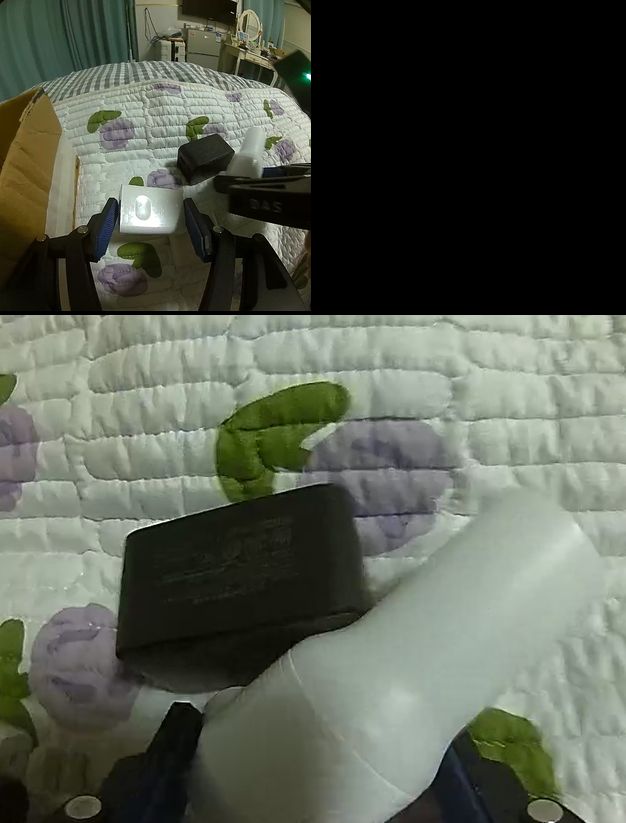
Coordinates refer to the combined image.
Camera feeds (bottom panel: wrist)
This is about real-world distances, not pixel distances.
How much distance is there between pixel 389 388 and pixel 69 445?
109mm

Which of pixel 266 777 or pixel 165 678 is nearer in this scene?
pixel 266 777

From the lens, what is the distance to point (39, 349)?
0.150 m

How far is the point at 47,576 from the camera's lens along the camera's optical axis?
157 millimetres

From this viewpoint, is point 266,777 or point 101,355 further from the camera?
point 101,355

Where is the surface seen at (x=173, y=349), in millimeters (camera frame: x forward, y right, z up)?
(137, -44, 69)

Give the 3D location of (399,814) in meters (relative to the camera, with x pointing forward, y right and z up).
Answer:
(0.111, 0.022, -0.063)

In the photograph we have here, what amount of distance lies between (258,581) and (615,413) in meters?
0.118

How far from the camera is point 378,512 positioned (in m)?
0.143

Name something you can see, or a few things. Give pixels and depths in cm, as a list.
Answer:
- white bottle (394, 683): 8.8 cm

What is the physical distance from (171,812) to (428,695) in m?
0.056

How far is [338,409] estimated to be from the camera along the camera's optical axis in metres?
0.136

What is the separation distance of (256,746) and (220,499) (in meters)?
0.082

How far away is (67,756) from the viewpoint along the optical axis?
0.133 metres

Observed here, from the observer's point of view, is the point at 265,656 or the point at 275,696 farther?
the point at 265,656

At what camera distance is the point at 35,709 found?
5.50 inches

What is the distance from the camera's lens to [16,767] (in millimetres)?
104

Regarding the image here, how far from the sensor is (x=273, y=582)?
11.2 cm
